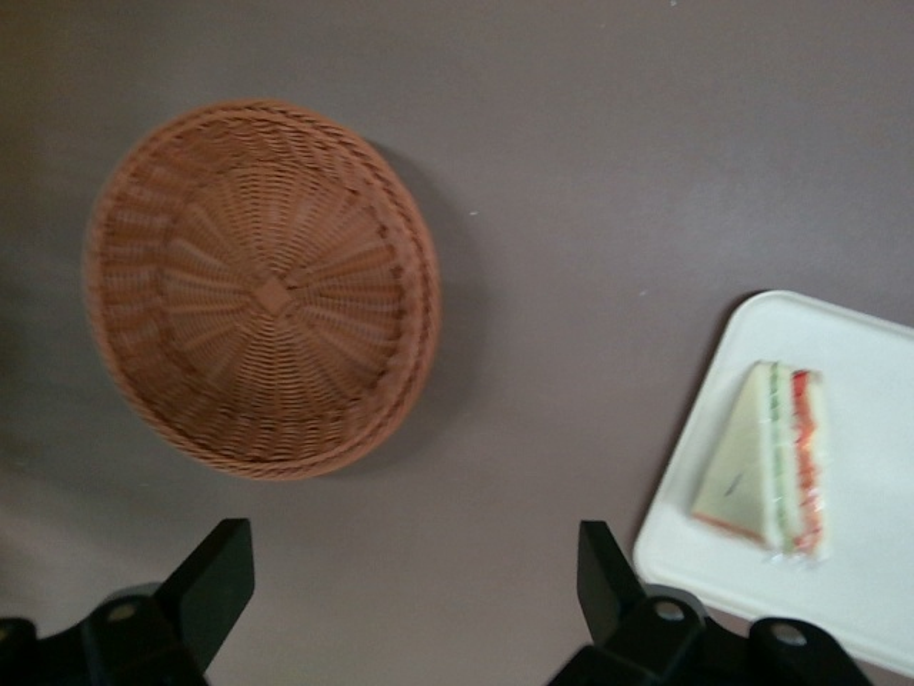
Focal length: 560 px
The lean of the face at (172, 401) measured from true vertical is 30°.
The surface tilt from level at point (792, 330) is 2°.
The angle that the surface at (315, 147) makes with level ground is 61°.
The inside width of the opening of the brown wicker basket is 272 millimetres.
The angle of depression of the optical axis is 77°.
